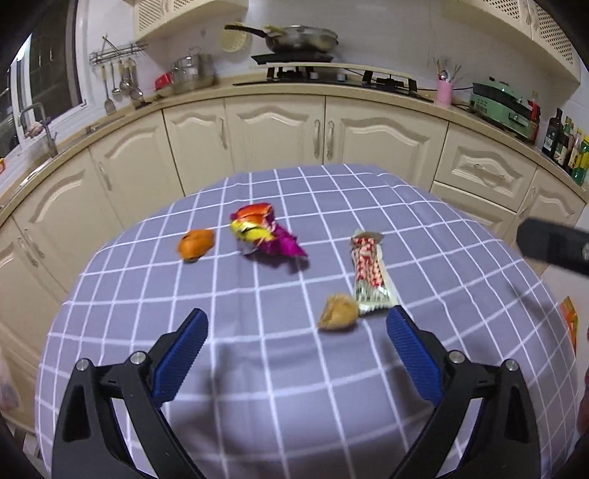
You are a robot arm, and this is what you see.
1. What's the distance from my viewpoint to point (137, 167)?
Approximately 0.821 metres.
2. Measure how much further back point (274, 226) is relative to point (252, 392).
0.063 metres more distance.
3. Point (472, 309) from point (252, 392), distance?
Roughly 0.173 metres.
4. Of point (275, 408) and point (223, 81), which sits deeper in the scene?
Point (223, 81) is deeper.
